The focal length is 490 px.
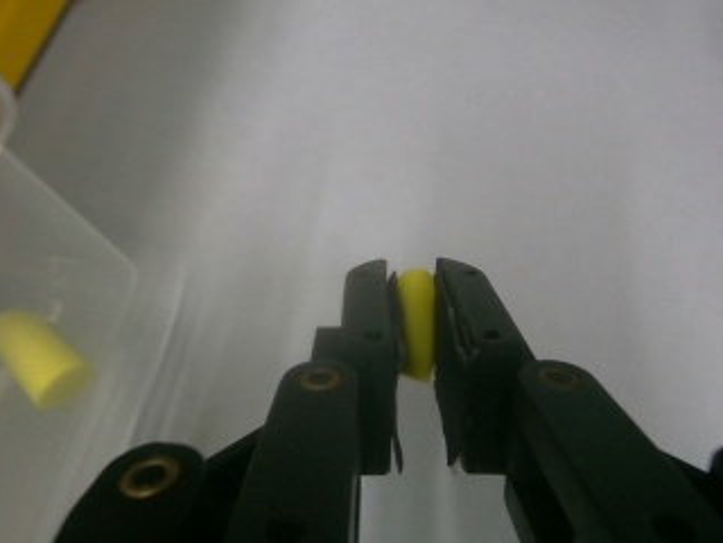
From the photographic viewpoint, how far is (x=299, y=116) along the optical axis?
16.9 cm

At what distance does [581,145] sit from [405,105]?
0.062 meters

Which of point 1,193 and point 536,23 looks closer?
point 1,193

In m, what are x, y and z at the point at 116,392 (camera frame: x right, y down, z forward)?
(-0.068, 0.033, 0.135)

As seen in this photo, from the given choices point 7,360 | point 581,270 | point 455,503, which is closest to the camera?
point 7,360

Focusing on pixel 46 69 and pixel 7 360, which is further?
pixel 46 69

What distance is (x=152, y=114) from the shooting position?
0.549 ft

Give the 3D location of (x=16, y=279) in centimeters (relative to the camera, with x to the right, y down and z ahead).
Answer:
(-10.3, 0.2, 14.5)

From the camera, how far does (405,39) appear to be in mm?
182

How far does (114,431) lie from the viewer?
13.1cm

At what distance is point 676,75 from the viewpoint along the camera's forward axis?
17.8 centimetres

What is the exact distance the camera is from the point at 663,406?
13.7 centimetres

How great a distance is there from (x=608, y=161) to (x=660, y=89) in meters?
0.040

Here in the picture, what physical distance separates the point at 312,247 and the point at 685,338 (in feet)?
0.376

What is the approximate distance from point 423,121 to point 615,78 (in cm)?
7.4

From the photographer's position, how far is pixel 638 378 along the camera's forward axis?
139 mm

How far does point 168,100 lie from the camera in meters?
0.169

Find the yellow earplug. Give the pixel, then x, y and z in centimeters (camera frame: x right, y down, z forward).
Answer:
(416, 324), at (1.0, 1.0, 9.1)
